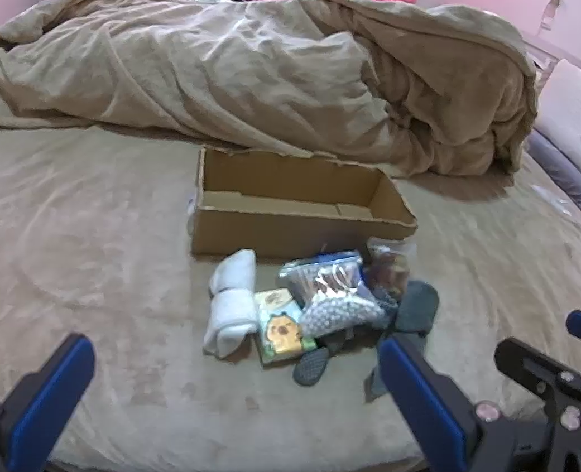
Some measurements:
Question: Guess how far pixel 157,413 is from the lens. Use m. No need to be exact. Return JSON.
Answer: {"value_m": 0.24}

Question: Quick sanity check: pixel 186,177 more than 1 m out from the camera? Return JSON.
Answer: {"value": false}

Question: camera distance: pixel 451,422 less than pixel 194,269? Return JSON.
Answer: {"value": true}

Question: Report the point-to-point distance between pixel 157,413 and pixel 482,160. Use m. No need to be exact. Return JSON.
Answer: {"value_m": 0.81}

